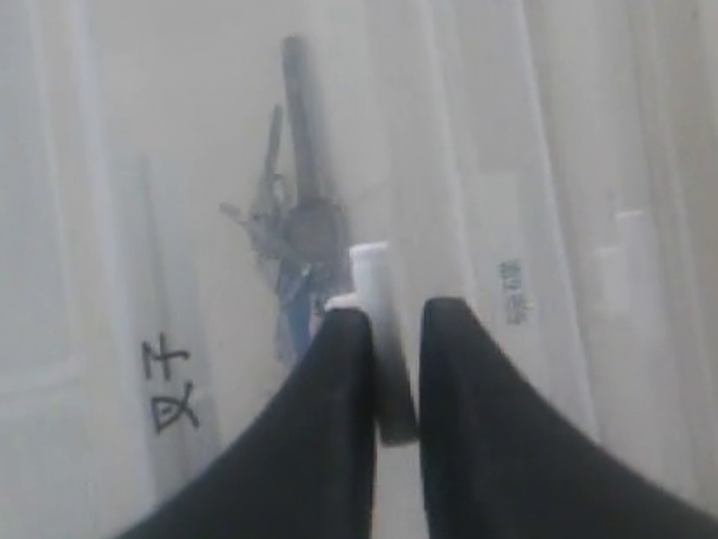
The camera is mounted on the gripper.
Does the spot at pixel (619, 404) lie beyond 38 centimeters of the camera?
no
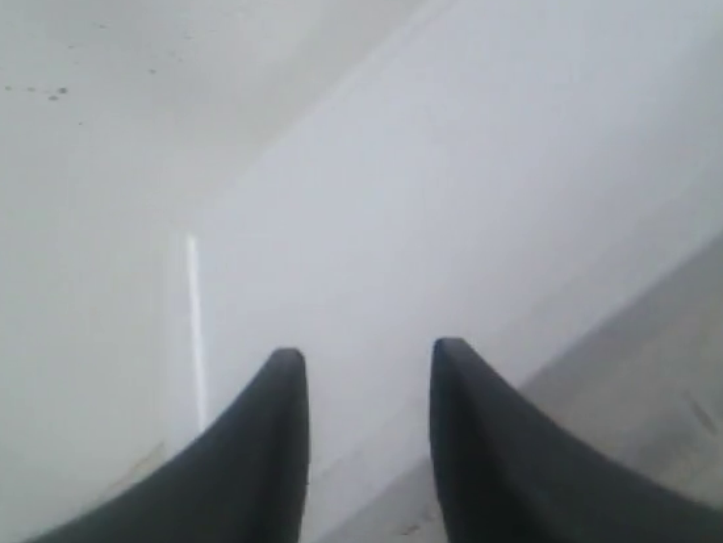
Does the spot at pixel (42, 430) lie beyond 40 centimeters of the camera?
yes
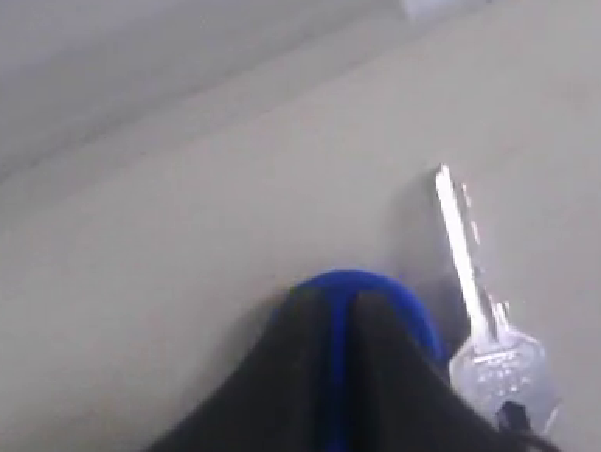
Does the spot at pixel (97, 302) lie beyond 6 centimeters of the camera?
yes
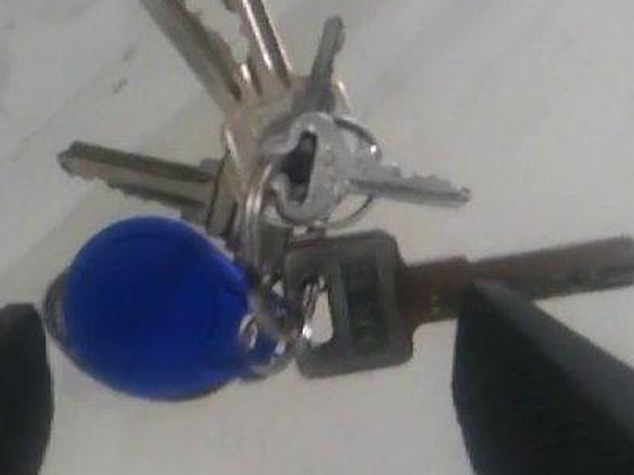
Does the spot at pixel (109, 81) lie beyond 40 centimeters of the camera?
no
